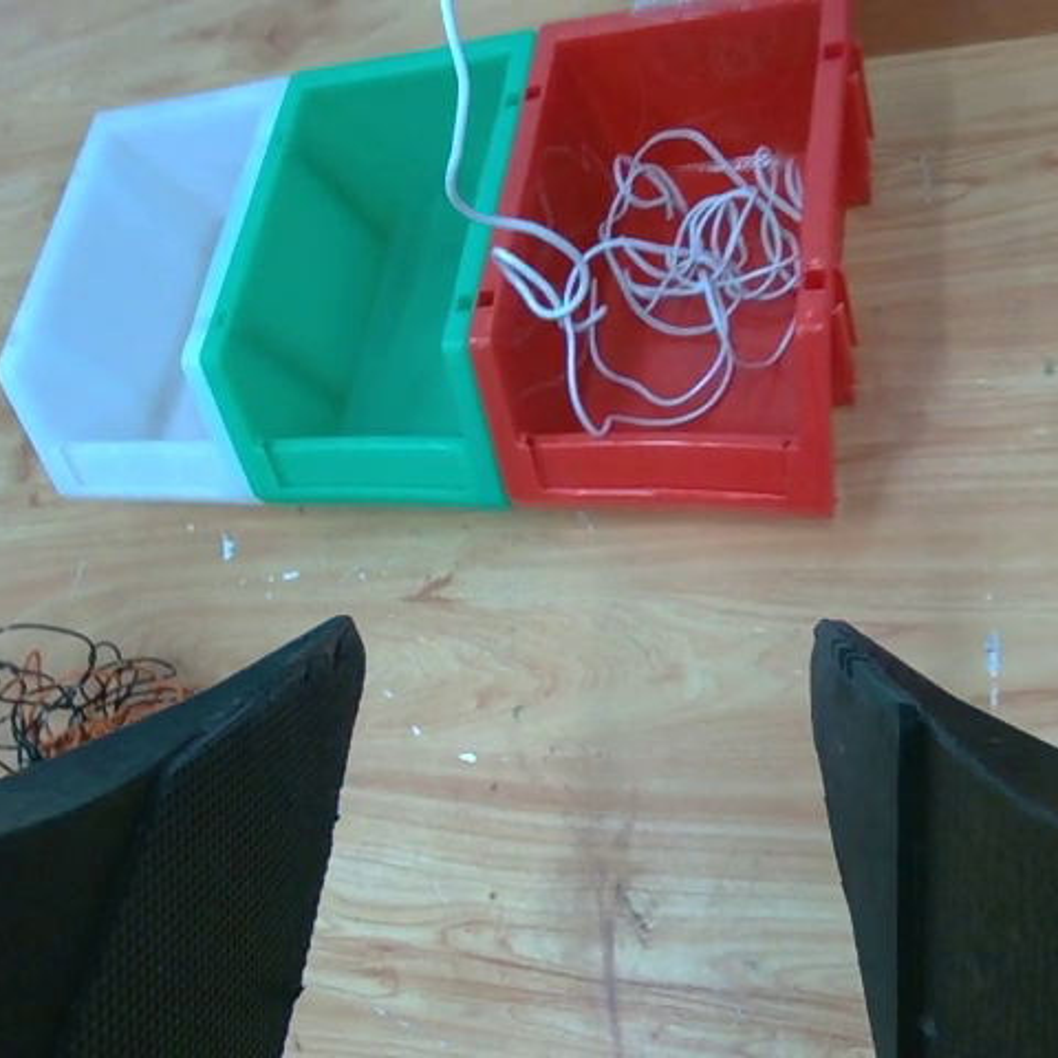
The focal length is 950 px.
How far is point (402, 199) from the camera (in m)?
0.46
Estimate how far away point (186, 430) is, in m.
0.47
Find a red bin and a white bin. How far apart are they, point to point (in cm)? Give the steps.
Red bin: pixel (741, 71), depth ≈ 35.7 cm
White bin: pixel (106, 397), depth ≈ 45.6 cm
Gap in the image plane ≈ 31.5 cm
Depth gap = 45.6 − 35.7 = 9.9 cm
Straight-line distance = √(gap in the image plane² + depth gap²) = √(31.5² + 9.9²) = 33.0 cm
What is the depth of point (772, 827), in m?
0.31
